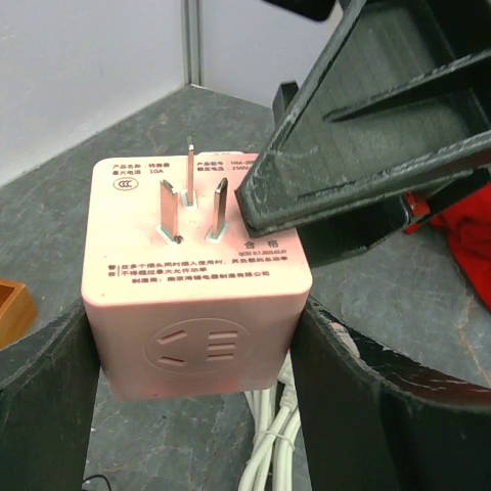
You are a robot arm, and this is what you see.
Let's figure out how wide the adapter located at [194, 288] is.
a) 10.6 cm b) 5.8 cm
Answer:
b)
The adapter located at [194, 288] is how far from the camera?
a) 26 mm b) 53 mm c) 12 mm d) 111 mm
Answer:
d)
